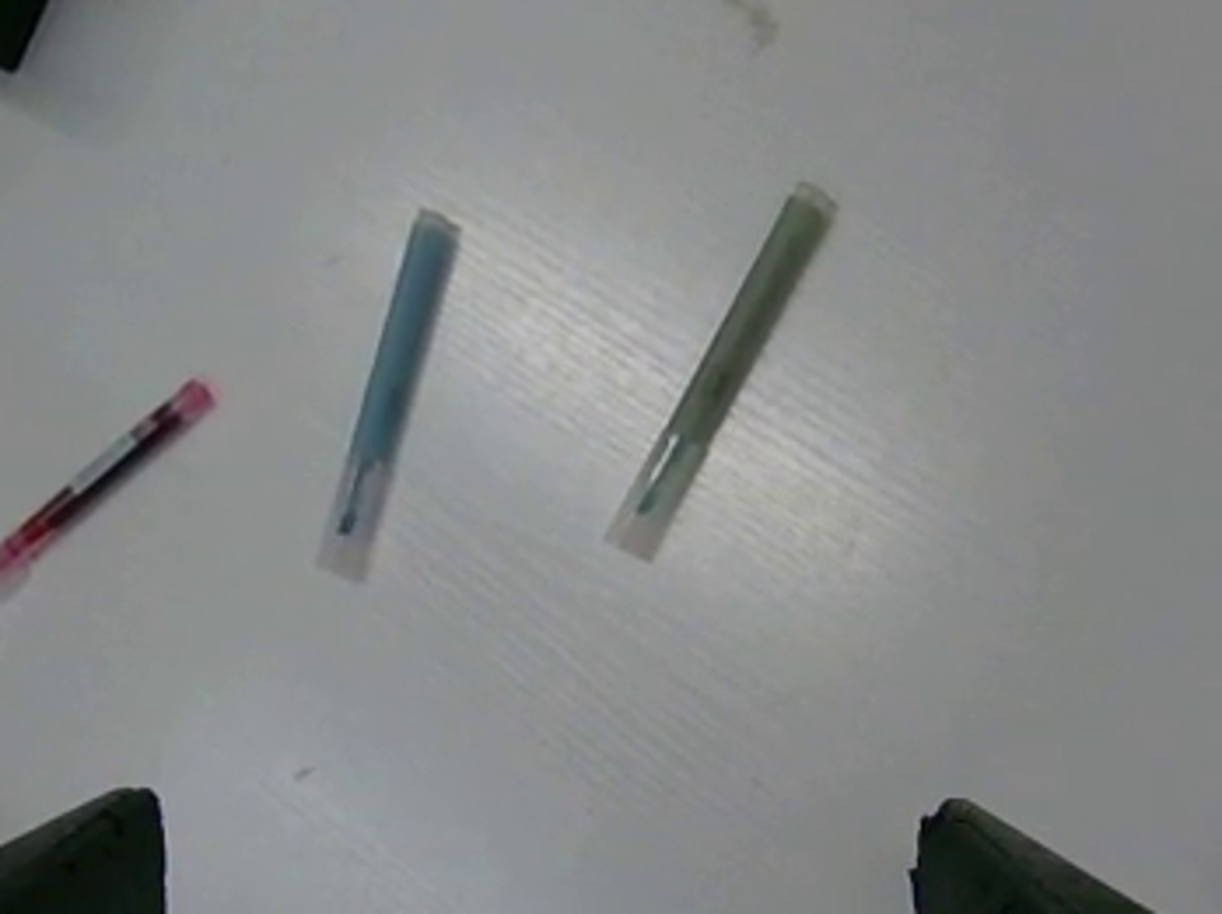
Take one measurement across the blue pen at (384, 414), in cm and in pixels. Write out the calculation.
Physical size: about 11.7 cm
Edges: (340, 571), (440, 217)
Size in the image = sqrt((440 - 340)^2 + (571 - 217)^2) = 368 px
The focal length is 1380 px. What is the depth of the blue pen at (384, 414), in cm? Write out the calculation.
Distance = focal length * physical size / size in the image = 1380 * 11.7 / 368 = 43.9 cm
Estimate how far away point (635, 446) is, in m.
0.419
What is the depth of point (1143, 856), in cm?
37.4
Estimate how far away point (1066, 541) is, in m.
0.380
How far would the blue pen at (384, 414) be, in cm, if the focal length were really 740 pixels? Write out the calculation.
Distance = focal length * physical size / size in the image = 740 * 11.7 / 368 = 23.5 cm
